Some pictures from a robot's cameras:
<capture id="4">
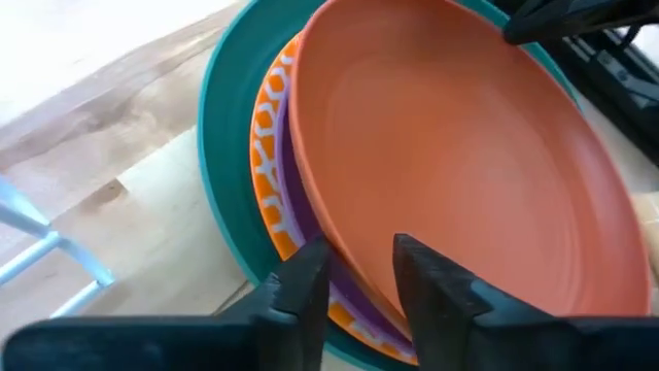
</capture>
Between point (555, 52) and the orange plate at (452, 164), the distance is 0.20 meters.
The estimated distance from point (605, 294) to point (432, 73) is 0.15 meters.
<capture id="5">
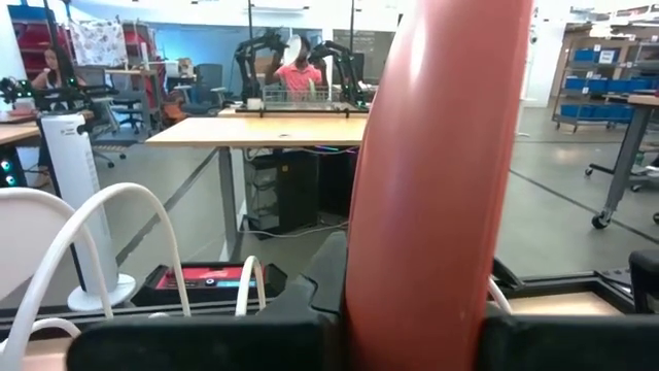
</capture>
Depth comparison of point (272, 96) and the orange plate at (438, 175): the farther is point (272, 96).
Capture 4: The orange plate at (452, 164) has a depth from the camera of 0.19 meters.
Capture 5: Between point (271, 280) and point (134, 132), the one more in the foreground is point (271, 280).
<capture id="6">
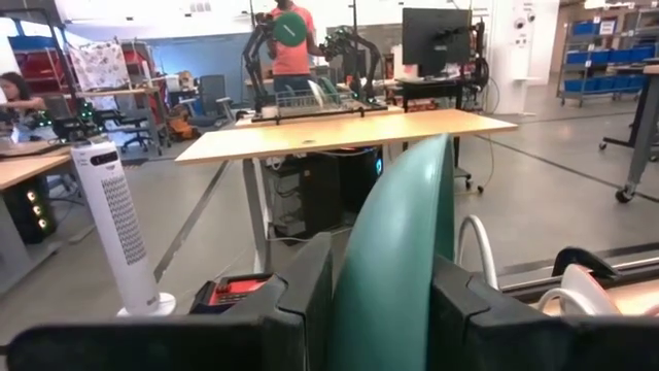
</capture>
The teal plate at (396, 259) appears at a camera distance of 0.08 meters.
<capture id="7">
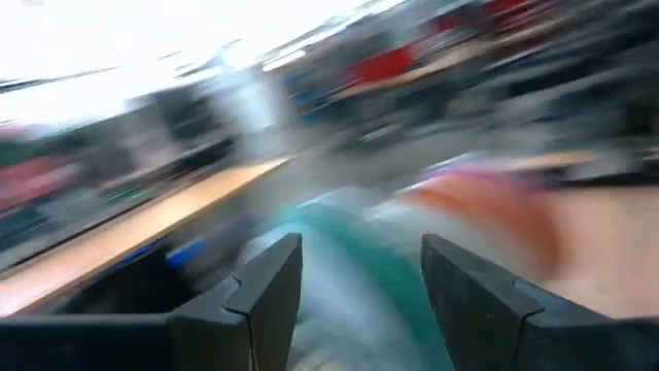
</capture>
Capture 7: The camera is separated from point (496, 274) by 0.07 meters.
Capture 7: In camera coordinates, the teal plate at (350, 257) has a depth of 0.23 meters.
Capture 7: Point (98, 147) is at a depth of 2.49 meters.
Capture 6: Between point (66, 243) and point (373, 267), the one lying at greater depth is point (66, 243).
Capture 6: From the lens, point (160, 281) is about 2.03 meters away.
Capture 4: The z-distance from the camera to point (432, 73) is 0.20 meters.
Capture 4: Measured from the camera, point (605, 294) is 0.16 meters away.
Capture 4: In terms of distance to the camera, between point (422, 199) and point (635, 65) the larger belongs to point (635, 65).
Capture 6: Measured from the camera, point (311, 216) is 2.35 meters away.
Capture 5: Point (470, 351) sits 0.04 meters from the camera.
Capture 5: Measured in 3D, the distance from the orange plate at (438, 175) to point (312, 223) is 2.44 meters.
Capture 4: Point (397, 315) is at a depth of 0.11 meters.
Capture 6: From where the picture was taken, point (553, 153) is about 3.79 meters away.
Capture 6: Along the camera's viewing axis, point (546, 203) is 2.65 meters out.
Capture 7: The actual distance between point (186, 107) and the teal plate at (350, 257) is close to 2.91 meters.
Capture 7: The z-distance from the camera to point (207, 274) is 2.66 meters.
